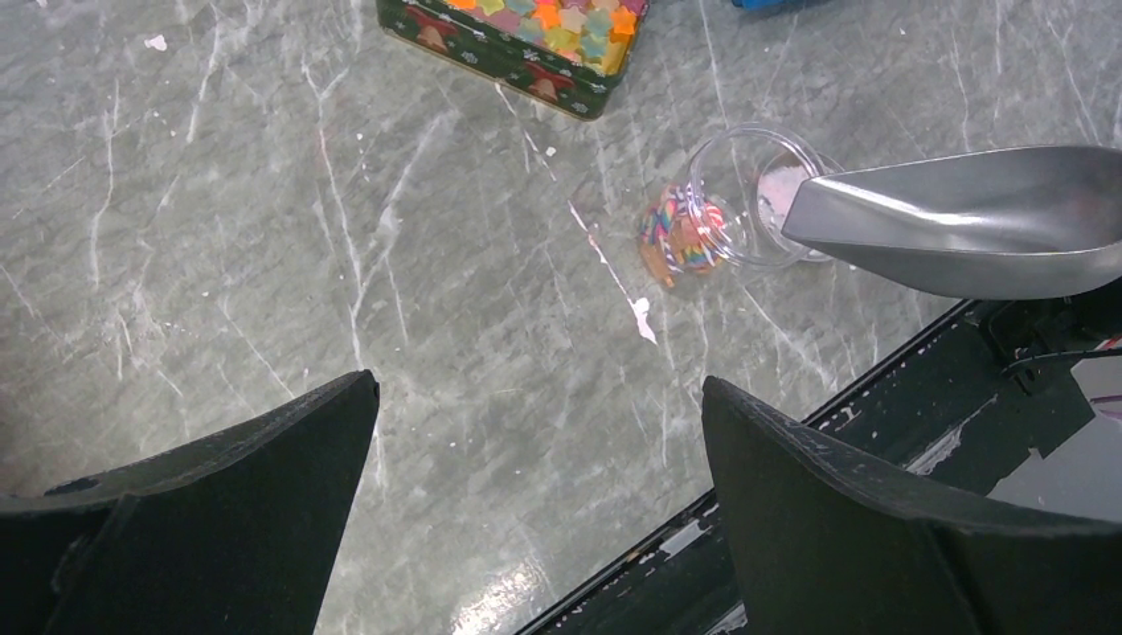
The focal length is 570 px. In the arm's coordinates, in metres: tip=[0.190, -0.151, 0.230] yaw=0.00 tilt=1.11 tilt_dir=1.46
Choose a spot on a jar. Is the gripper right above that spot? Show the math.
Jar: at (711, 224)
Spot straight below the gripper: (476, 419)
Offset right in the image ≈ 0.153 m
Offset up in the image ≈ 0.134 m
Image right, in the arm's axes = (cos(yaw), sin(yaw)) = (cos(0.00), sin(0.00)) = (1.000, 0.000)
Image up, in the arm's axes = (-sin(yaw), cos(yaw)) = (0.000, 1.000)
Move = offset right × image right + offset up × image up = 0.153 × (1.000, 0.000) + 0.134 × (0.000, 1.000) = (0.153, 0.134) m
New position = tip + move = (0.190, -0.151) + (0.153, 0.134) = (0.343, -0.017) m
Distance to move = √(0.153² + 0.134²) = 0.203 m
Lined up (within 0.02 m)? 0.203 ≥ 0.02, so no
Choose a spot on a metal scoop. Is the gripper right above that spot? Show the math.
Metal scoop: at (983, 225)
Spot straight below the gripper: (476, 419)
Offset right in the image ≈ 0.226 m
Offset up in the image ≈ 0.089 m
Image right, in the arm's axes = (cos(yaw), sin(yaw)) = (cos(0.00), sin(0.00)) = (1.000, 0.000)
Image up, in the arm's axes = (-sin(yaw), cos(yaw)) = (0.000, 1.000)
Move = offset right × image right + offset up × image up = 0.226 × (1.000, 0.000) + 0.089 × (0.000, 1.000) = (0.226, 0.089) m
New position = tip + move = (0.190, -0.151) + (0.226, 0.089) = (0.416, -0.062) m
Distance to move = √(0.226² + 0.089²) = 0.243 m
Lined up (within 0.02 m)? 0.243 ≥ 0.02, so no
